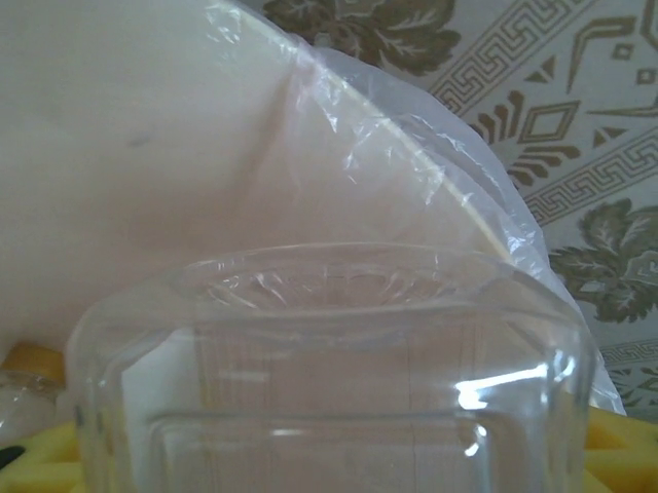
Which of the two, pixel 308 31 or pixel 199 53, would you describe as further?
pixel 308 31

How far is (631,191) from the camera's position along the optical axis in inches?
5.01

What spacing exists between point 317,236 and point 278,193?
0.016 metres

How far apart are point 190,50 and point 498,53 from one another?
8.5cm

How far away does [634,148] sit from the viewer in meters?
0.118

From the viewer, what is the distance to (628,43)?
3.99 inches

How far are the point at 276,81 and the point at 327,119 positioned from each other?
14 mm

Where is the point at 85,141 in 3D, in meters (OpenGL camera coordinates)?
(-0.068, 0.029, -0.109)

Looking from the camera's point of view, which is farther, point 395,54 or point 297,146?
point 395,54

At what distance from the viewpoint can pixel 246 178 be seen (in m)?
0.111

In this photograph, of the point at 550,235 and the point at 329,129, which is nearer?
the point at 329,129

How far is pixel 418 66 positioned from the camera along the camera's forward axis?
12.8 cm

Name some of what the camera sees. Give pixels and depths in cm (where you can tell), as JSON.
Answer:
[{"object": "bin wall", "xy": [154, 134], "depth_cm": 10.6}, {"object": "clear bottle", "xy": [329, 380]}]

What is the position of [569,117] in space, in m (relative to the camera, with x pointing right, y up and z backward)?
(0.071, 0.039, -0.120)

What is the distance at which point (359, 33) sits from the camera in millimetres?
129

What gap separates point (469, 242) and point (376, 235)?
0.075 ft

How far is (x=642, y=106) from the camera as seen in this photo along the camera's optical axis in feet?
0.360

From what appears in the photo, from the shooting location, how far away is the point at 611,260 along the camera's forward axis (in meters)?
0.148
